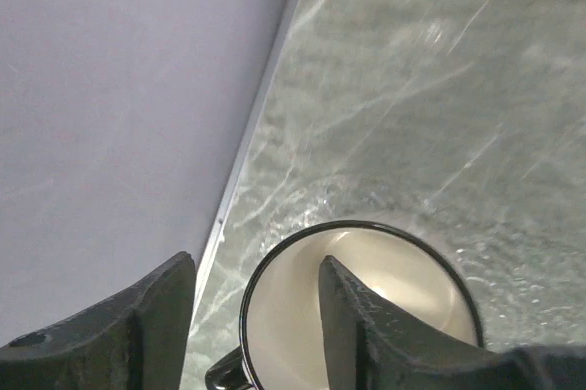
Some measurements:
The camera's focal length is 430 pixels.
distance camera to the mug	17.1cm
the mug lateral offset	0.6cm to the right
